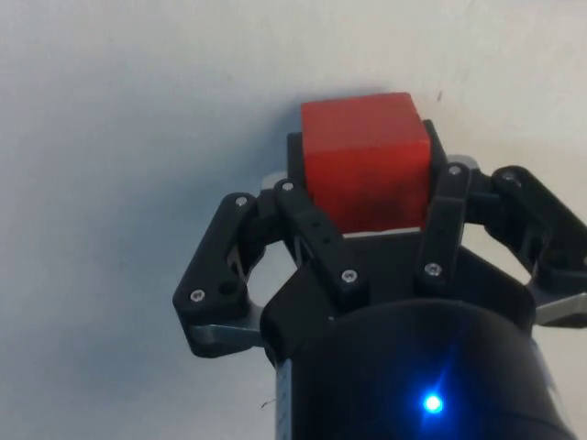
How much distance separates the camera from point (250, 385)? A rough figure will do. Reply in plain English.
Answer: Point (250, 385) sits about 397 millimetres away.
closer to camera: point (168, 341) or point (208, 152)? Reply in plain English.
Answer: Point (208, 152).
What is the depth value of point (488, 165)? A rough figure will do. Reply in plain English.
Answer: The depth is 297 millimetres.
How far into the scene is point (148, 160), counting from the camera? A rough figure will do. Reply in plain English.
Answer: Its depth is about 291 millimetres.
